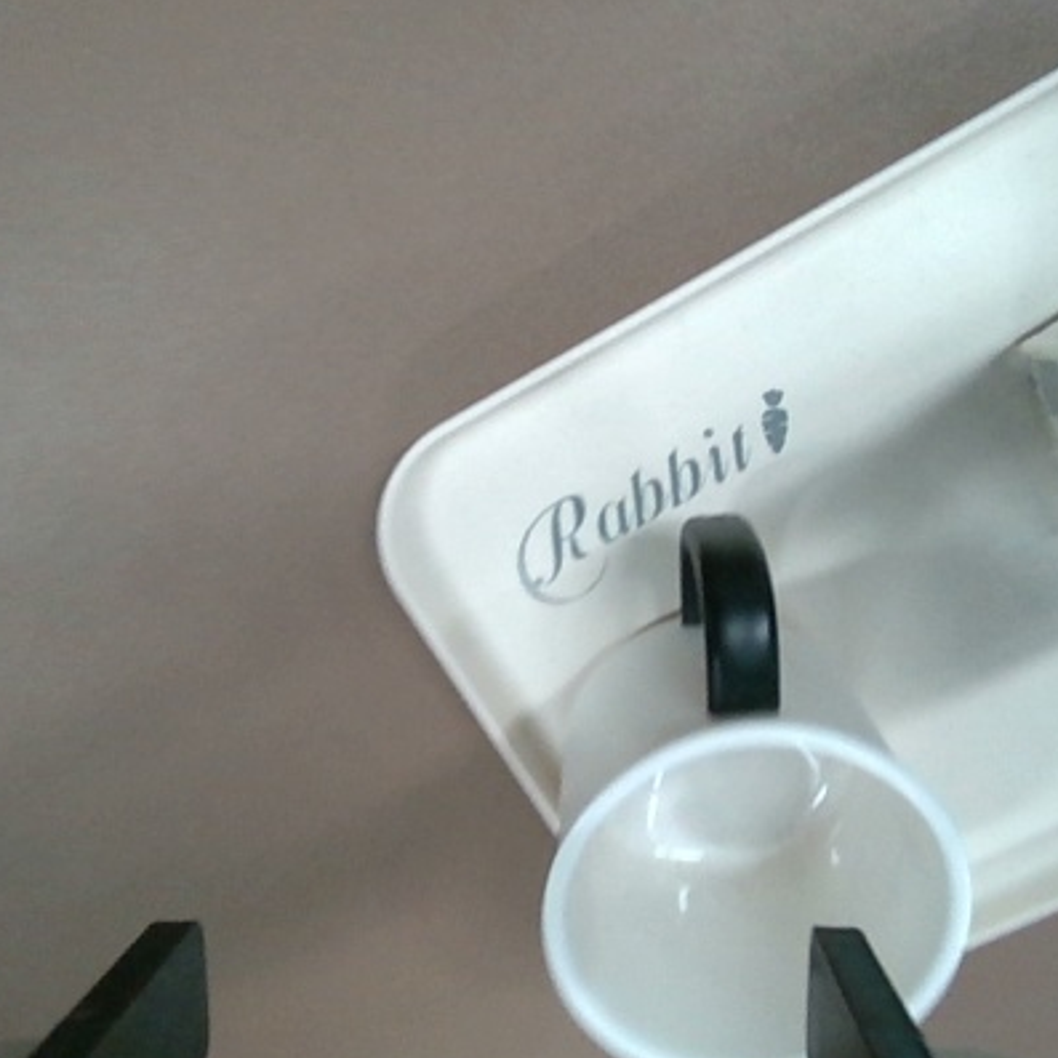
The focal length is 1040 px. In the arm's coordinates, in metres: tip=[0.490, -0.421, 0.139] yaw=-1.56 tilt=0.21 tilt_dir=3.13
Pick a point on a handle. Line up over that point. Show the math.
Handle: at (726, 568)
Spot straight below the gripper: (536, 662)
Offset right in the image ≈ 0.044 m
Offset up in the image ≈ 0.047 m
Image right, in the arm's axes = (cos(yaw), sin(yaw)) = (cos(-1.56), sin(-1.56)) = (0.011, -1.000)
Image up, in the arm's axes = (-sin(yaw), cos(yaw)) = (1.000, 0.011)
Move = offset right × image right + offset up × image up = 0.044 × (0.011, -1.000) + 0.047 × (1.000, 0.011) = (0.047, -0.043) m
Target = tip + move = (0.490, -0.421) + (0.047, -0.043) = (0.537, -0.464) m
Distance to move = √(0.047² + (-0.043)²) = 0.064 m
Already lined up (within 0.02 m)? 0.064 ≥ 0.02, so no
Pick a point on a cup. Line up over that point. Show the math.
Cup: at (742, 814)
Spot straight below the gripper: (536, 662)
Offset right in the image ≈ 0.060 m
Offset up in the image ≈ -0.048 m
Image right, in the arm's axes = (cos(yaw), sin(yaw)) = (cos(-1.56), sin(-1.56)) = (0.011, -1.000)
Image up, in the arm's axes = (-sin(yaw), cos(yaw)) = (1.000, 0.011)
Move = offset right × image right + offset up × image up = 0.060 × (0.011, -1.000) + (-0.048) × (1.000, 0.011) = (-0.047, -0.061) m
Target = tip + move = (0.490, -0.421) + (-0.047, -0.061) = (0.443, -0.482) m
Distance to move = √((-0.047)² + (-0.061)²) = 0.077 m
Already lined up (within 0.02 m)? 0.077 ≥ 0.02, so no
